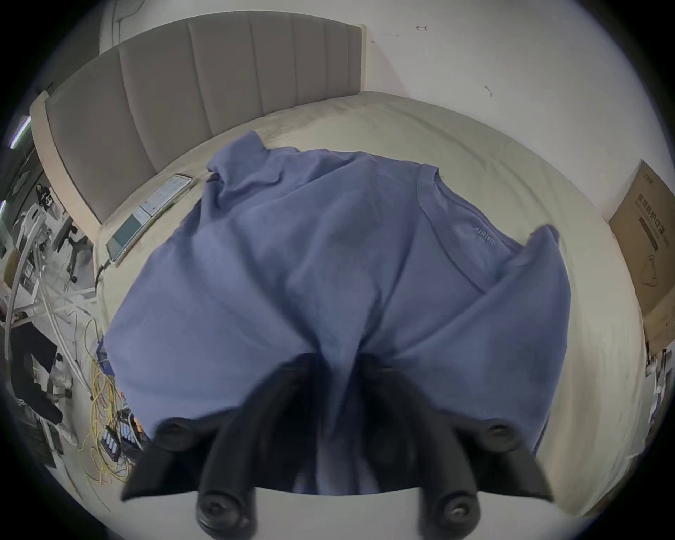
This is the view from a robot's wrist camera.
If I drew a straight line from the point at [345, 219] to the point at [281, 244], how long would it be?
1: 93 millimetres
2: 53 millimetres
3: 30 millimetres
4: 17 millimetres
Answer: 2
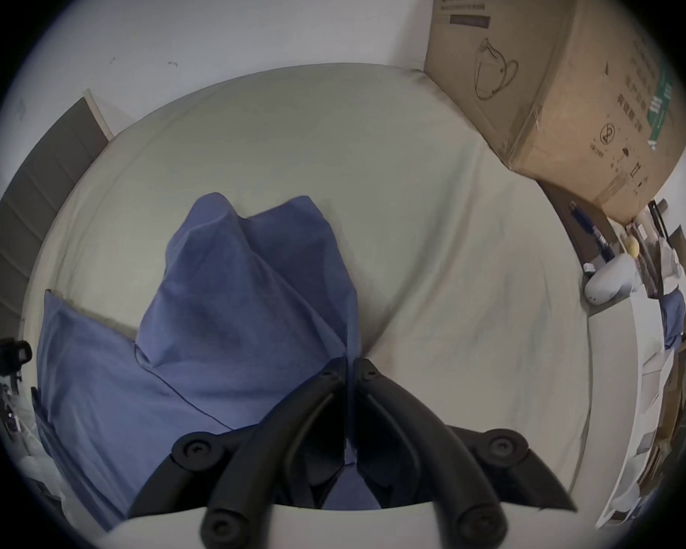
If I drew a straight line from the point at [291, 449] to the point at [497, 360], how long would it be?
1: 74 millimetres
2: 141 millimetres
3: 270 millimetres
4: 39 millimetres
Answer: 2
